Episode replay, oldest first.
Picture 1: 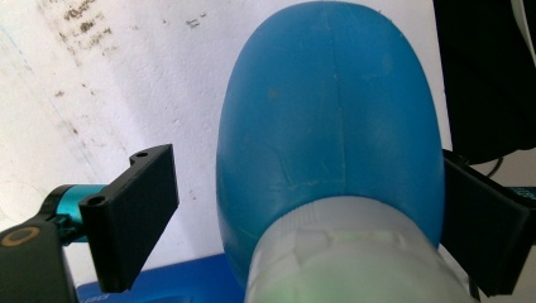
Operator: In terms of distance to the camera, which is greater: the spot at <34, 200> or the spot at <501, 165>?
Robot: the spot at <501, 165>
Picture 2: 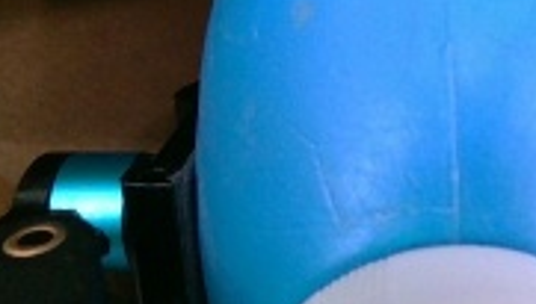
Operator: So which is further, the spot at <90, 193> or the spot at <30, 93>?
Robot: the spot at <30, 93>
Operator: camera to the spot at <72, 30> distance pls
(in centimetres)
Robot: approx. 14.0 centimetres
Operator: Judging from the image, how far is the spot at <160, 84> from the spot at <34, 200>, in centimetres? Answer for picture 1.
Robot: approx. 17.8 centimetres
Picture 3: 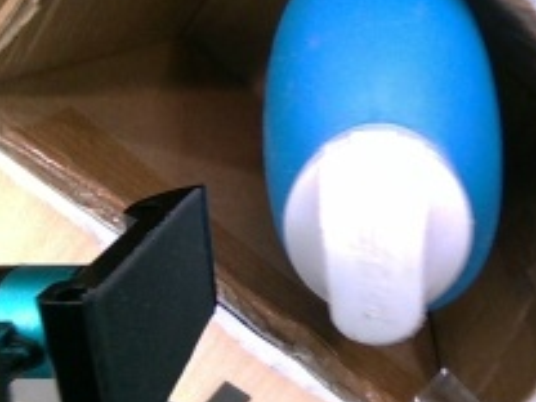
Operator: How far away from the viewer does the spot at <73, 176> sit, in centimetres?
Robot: approx. 13.8 centimetres
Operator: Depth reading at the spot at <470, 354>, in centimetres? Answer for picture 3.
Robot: approx. 16.9 centimetres
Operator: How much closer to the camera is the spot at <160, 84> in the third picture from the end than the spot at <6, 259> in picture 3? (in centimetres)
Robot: 15.8 centimetres
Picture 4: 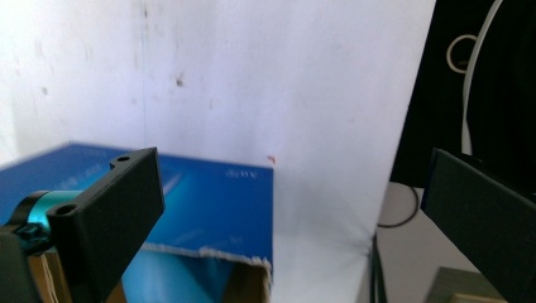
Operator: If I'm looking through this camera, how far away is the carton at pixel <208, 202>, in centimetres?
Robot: approx. 24.2 centimetres
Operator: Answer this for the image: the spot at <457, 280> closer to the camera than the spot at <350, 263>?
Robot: no
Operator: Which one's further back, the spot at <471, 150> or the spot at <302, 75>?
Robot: the spot at <471, 150>
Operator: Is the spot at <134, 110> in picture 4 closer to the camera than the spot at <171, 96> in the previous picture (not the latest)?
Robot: no
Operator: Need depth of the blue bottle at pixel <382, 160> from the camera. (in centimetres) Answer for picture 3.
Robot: approx. 8.4 centimetres
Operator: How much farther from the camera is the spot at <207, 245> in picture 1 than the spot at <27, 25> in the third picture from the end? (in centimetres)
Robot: 13.8 centimetres
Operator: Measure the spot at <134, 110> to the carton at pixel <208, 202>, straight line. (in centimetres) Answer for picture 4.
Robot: approx. 16.1 centimetres
